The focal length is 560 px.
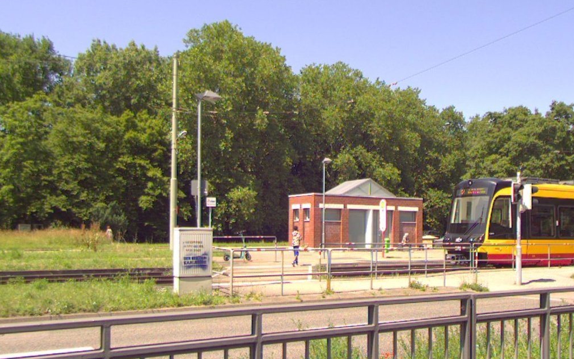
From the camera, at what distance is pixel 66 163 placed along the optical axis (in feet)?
157

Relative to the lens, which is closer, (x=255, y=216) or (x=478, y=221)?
(x=478, y=221)

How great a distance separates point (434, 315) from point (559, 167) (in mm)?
60505

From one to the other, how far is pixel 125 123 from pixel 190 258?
43956mm

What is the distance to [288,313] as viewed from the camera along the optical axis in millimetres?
10130

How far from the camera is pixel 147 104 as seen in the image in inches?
2362

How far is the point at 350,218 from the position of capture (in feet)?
113

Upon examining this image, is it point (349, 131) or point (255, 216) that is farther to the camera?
point (349, 131)

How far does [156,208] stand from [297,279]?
41343 millimetres

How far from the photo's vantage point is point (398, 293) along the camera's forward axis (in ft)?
43.8

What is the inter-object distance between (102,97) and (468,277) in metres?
51.7

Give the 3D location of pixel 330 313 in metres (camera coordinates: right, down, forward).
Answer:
(0.80, 2.37, 10.15)

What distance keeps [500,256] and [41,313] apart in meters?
16.3

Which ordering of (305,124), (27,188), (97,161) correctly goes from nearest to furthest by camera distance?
1. (27,188)
2. (97,161)
3. (305,124)

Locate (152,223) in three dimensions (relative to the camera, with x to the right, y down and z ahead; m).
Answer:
(-12.92, 4.09, 53.74)

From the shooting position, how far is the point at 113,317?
9715 mm

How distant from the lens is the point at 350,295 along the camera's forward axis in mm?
12686

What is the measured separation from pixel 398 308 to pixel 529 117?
196ft

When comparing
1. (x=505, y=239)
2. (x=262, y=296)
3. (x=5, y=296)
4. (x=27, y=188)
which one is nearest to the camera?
(x=5, y=296)

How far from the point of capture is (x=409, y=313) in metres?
10.1

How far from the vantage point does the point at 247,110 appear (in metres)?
56.6

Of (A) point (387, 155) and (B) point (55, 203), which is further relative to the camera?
(A) point (387, 155)

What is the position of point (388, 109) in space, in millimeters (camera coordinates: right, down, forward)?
(12639, -8401, 70145)
